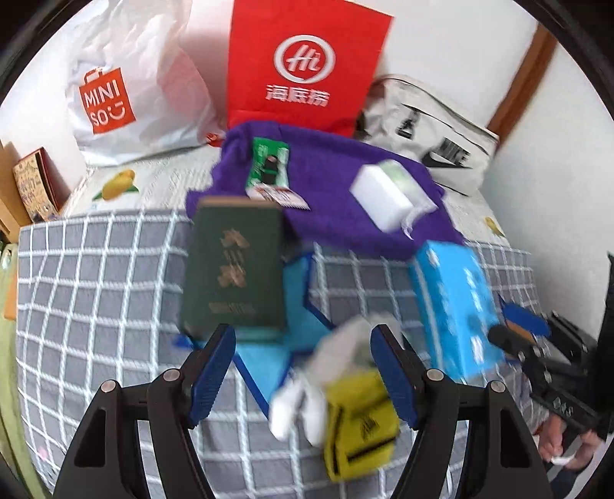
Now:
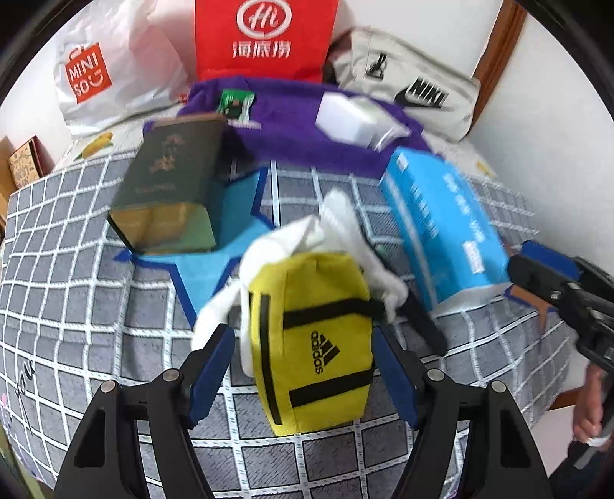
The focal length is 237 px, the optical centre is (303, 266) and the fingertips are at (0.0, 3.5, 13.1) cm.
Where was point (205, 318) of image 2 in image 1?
[279, 410]
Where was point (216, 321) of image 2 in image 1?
[289, 412]
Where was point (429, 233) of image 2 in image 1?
[446, 326]
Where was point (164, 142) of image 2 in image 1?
[224, 241]
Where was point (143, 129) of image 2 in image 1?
[186, 199]
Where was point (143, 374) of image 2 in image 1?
[223, 452]
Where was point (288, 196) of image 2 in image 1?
[334, 287]
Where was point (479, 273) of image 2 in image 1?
[478, 360]
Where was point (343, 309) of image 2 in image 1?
[383, 398]
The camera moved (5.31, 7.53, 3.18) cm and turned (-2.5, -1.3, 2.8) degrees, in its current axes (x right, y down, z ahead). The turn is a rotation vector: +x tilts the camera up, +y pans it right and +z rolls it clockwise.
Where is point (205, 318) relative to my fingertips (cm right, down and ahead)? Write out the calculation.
In image 1: (279, 410)
Lens distortion: significant, but it mostly cancels in the depth
With the camera's turn undone = (279, 410) rotated by (2.5, 1.3, -2.8) degrees = (292, 397)
Parallax in x = 292 − 205 = 87 px
Pixels from centre = 292 − 303 = -11 px
Depth = (focal length × move right − pixels from centre × move ahead) ÷ parallax = (237 × 5.31 − (-11) × 3.18) ÷ 87 = (1258.47 − (-34.98)) ÷ 87 = 1293.45 ÷ 87 = 14.9 cm
Right of the camera ≈ -6.7 cm
Down from the camera ≈ 3.5 cm
From the fingertips = (right, down, depth) − fingertips = (-6.7, 3.5, 14.9) − (0.0, 3.5, 13.1) = (-6.7, 0.0, 1.8) cm
Between the fingers? no
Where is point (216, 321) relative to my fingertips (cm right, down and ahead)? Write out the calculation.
In image 1: (289, 412)
Lens distortion: significant, but it mostly cancels in the depth
With the camera's turn undone = (289, 412) rotated by (2.5, 1.3, -2.8) degrees = (301, 398)
Parallax in x = 301 − 216 = 85 px
Pixels from centre = 301 − 303 = -2 px
Depth = (focal length × move right − pixels from centre × move ahead) ÷ parallax = (237 × 5.31 − (-2) × 3.18) ÷ 85 = (1258.47 − (-6.36)) ÷ 85 = 1264.83 ÷ 85 = 14.9 cm
Right of the camera ≈ -5.9 cm
Down from the camera ≈ 3.7 cm
From the fingertips = (right, down, depth) − fingertips = (-5.9, 3.7, 14.9) − (0.0, 3.5, 13.1) = (-5.9, 0.2, 1.8) cm
Between the fingers? no
